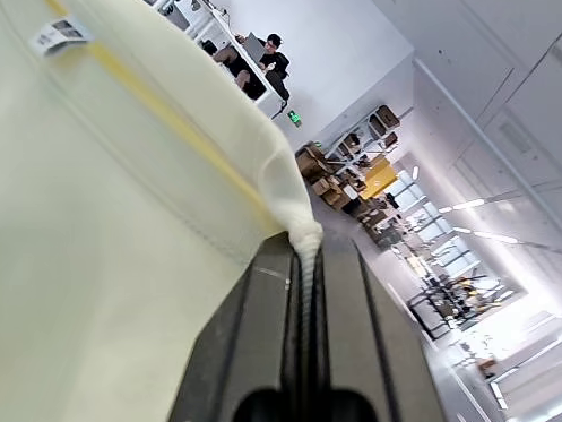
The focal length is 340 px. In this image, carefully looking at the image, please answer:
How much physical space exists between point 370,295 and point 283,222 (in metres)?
0.030

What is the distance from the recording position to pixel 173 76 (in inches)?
4.01

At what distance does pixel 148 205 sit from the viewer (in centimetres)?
11.8

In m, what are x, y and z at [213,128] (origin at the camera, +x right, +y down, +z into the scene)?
(-0.019, -0.023, 0.098)

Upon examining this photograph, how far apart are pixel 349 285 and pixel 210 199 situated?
0.185ft

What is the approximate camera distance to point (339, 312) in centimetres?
6.3

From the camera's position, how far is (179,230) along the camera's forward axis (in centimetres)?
11.6

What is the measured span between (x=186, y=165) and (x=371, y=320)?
75 mm

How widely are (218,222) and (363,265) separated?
0.052 metres

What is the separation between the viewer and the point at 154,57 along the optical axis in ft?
0.344

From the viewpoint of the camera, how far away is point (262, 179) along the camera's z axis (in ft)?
0.289

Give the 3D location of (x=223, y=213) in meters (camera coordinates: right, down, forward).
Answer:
(-0.017, 0.001, 0.106)

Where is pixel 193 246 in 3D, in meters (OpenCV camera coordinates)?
(-0.028, 0.012, 0.115)

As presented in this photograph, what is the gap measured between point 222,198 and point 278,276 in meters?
0.041

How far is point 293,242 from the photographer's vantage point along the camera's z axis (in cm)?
8.2

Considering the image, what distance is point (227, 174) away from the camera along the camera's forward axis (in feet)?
0.333

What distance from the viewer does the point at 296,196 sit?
87 mm
